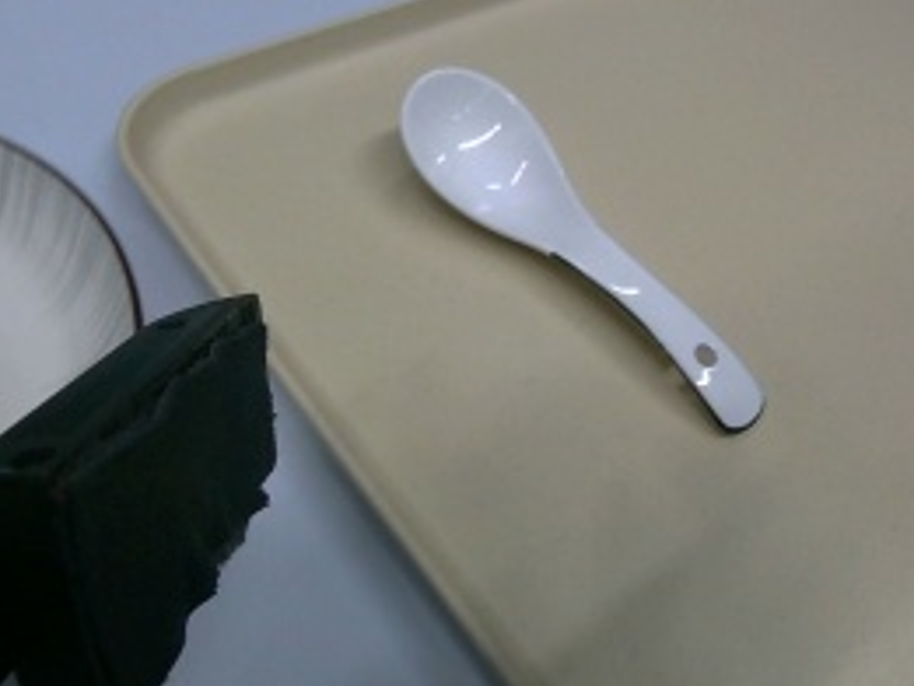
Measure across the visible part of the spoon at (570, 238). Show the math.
True size ≈ 13.8 cm
Edges: (414, 82), (754, 421)
Size in pixels = sqrt((754 - 414)^2 + (421 - 82)^2) = 480 px
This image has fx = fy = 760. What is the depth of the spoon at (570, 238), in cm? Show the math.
Distance from the camera = focal length * true size / size in pixels = 760 * 13.8 / 480 = 21.9 cm
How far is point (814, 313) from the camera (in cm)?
22.7
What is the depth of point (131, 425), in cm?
6.6
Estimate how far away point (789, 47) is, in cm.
31.7
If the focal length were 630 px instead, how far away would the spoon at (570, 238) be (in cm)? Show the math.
Distance from the camera = focal length * true size / size in pixels = 630 * 13.8 / 480 = 18.1 cm
